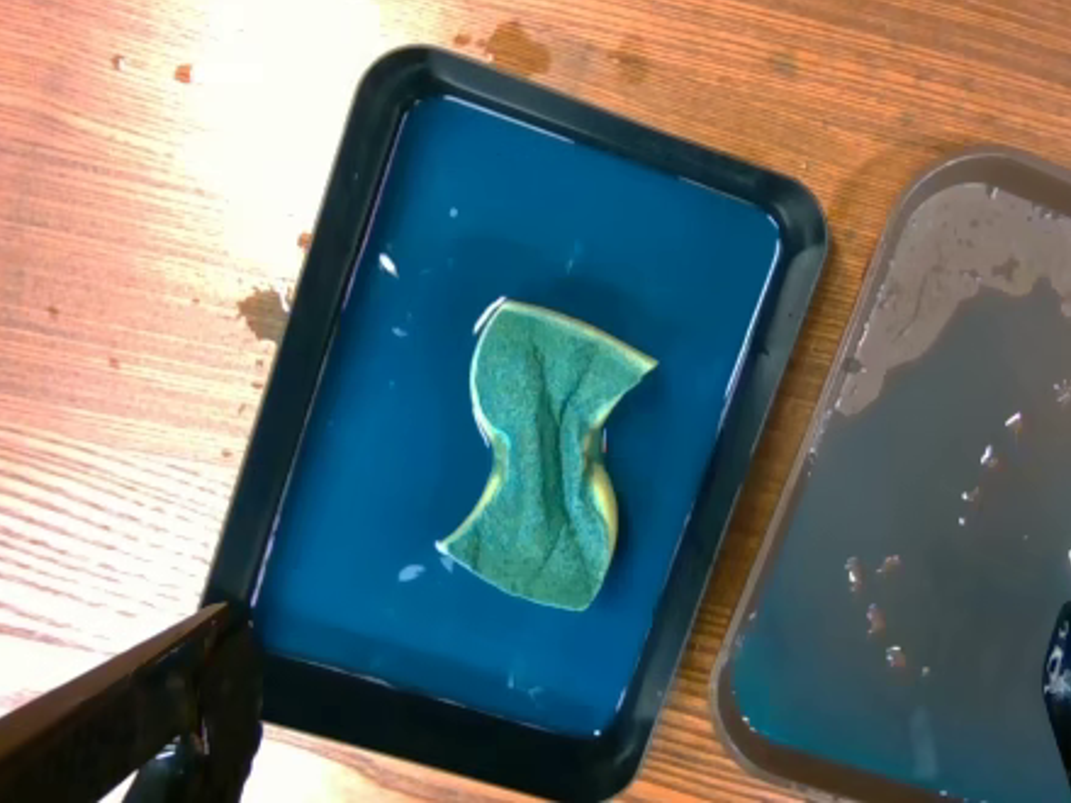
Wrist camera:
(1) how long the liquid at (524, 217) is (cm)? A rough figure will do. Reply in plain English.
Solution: Probably 25cm.
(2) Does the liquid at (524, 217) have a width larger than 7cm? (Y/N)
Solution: Y
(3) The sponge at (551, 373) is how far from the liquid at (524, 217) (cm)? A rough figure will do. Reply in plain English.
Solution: Straight line: 7cm.
